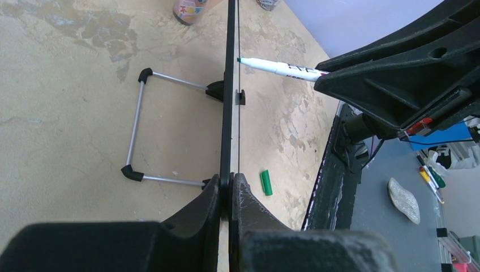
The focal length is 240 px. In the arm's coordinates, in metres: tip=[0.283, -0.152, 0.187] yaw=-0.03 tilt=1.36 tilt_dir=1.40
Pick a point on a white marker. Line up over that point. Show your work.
White marker: pixel (297, 72)
Where the gripper would land: (149, 220)
Offset right in the picture ≈ 0.044 m
Offset up in the picture ≈ 0.091 m
Picture right, in the arm's axes = (cos(yaw), sin(yaw)) = (cos(-0.03), sin(-0.03)) = (1.000, -0.030)
Picture up, in the arm's axes = (-sin(yaw), cos(yaw)) = (0.030, 1.000)
Move = offset right * picture right + offset up * picture up = 0.044 * (1.000, -0.030) + 0.091 * (0.030, 1.000) = (0.047, 0.090) m
New position = tip + move = (0.283, -0.152) + (0.047, 0.090) = (0.330, -0.062) m
Distance to move = sqrt(0.047^2 + 0.090^2) = 0.102 m
Already lined up (within 0.02 m)? 0.102 >= 0.02, so no
